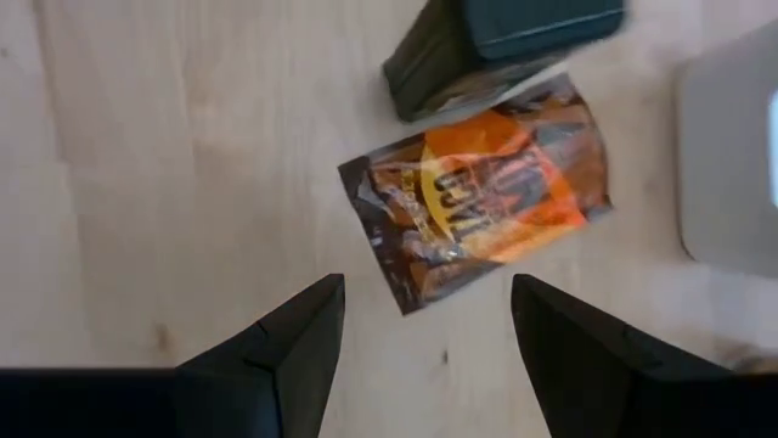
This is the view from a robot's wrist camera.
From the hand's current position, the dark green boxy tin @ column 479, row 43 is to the right.
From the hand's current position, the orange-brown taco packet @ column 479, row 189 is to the right.
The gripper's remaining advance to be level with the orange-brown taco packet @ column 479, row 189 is 88mm.
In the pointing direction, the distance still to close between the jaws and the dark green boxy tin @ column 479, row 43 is 24mm.
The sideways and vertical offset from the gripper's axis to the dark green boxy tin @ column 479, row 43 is 14mm to the right and 64mm up.
